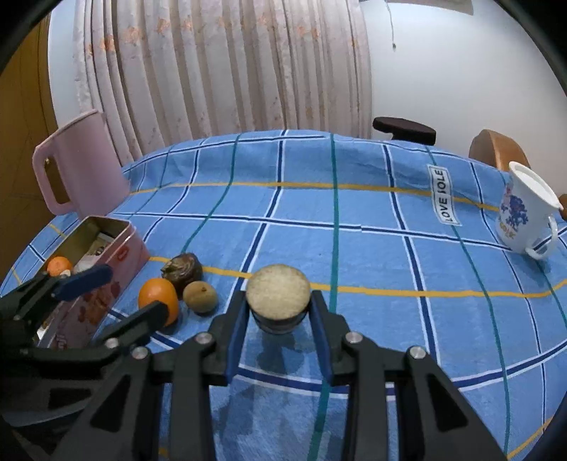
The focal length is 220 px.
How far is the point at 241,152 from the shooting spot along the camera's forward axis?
316 mm

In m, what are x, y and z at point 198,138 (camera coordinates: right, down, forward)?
(-0.415, -0.549, 0.999)

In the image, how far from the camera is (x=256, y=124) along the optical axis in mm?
1203

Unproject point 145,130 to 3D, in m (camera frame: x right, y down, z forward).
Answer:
(-0.610, -0.522, 0.775)

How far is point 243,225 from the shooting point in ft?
0.78

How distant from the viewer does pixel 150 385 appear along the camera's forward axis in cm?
5.2

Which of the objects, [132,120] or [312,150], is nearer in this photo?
[312,150]

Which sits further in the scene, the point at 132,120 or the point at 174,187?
the point at 132,120

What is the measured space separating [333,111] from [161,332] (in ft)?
6.62

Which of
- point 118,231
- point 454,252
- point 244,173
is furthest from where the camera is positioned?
point 244,173

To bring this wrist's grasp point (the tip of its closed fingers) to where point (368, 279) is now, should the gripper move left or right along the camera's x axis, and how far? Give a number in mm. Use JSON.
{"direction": "right", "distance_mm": 73}

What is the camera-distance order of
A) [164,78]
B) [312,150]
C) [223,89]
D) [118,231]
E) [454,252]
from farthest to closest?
[223,89]
[164,78]
[312,150]
[118,231]
[454,252]

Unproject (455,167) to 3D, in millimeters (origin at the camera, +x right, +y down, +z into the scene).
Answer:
(258, -109, 219)

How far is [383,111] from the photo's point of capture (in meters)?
1.85

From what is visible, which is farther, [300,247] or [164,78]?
[164,78]

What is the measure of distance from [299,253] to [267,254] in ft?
0.10

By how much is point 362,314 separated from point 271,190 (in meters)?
0.20

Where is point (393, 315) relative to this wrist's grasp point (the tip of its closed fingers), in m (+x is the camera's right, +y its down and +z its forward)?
(0.085, 0.017, 0.007)

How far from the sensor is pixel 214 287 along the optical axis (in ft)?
0.58

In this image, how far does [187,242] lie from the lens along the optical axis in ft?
0.75

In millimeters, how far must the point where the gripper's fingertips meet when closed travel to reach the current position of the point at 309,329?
34

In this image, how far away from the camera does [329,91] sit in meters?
1.48

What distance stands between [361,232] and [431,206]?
4.85 inches

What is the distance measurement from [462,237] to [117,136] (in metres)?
1.12

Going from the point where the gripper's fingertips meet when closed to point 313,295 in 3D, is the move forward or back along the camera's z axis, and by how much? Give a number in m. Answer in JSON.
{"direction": "back", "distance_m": 0.019}

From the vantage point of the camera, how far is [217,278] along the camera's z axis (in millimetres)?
184

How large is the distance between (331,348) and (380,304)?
3.76 inches
